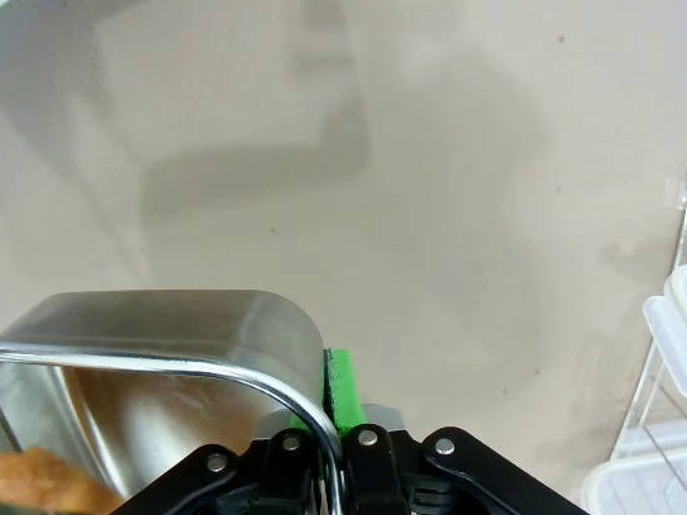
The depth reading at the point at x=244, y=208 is 25 centimeters.
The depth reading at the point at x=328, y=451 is 11 centimeters.
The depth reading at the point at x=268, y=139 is 24 centimeters.
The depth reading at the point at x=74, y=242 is 27 centimeters.
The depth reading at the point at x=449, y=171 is 24 centimeters.
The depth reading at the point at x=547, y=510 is 8 centimeters.
